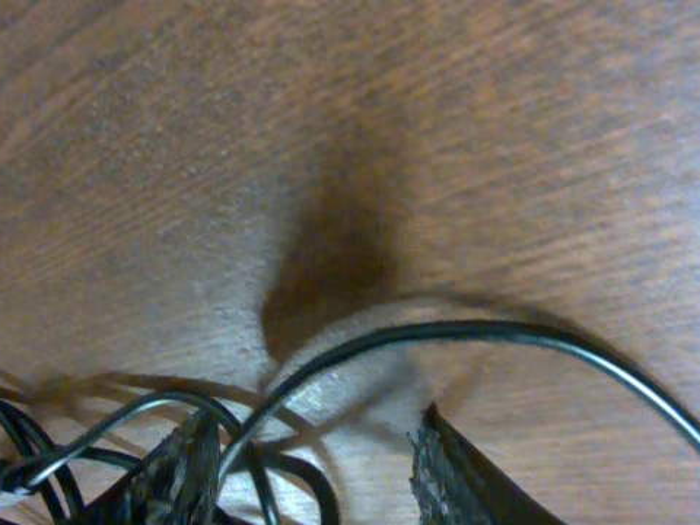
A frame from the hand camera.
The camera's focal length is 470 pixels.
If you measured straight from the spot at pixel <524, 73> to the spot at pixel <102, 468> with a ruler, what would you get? approximately 162 millimeters
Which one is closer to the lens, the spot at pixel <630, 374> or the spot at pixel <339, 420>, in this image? the spot at pixel <630, 374>
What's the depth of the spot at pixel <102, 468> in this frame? approximately 148 millimeters
